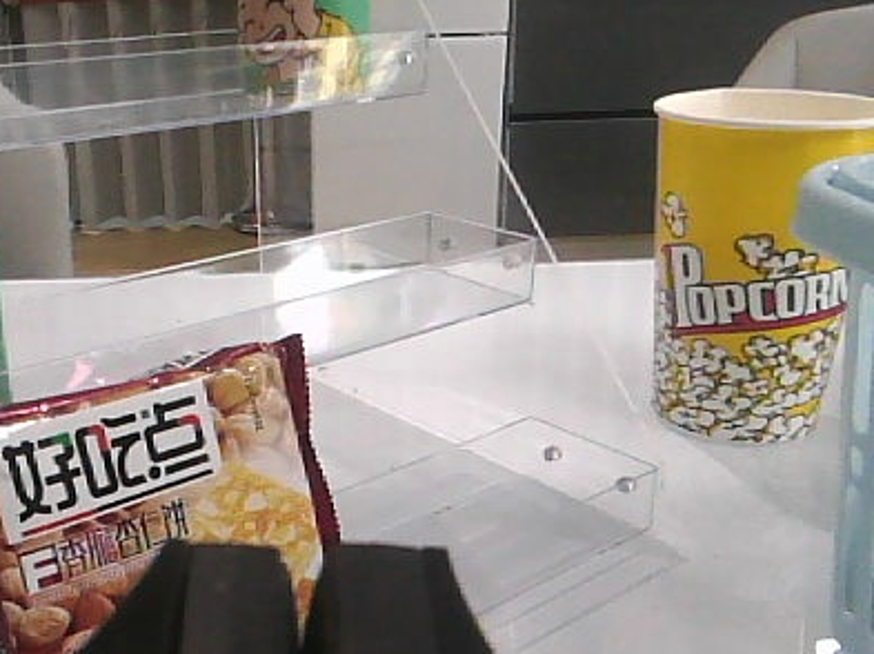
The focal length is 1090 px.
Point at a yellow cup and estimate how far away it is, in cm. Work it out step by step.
Position in the image: (752, 301)
Opposite edges: (778, 90), (778, 439)
Apparent span = 439 − 90 = 349 px
Real span ≈ 19.6 cm
Distance = focal length × real span ÷ apparent span = 1090 × 19.6 ÷ 349 = 61.2 cm
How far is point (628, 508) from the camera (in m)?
0.532
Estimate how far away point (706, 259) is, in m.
0.569
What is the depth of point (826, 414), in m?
0.632
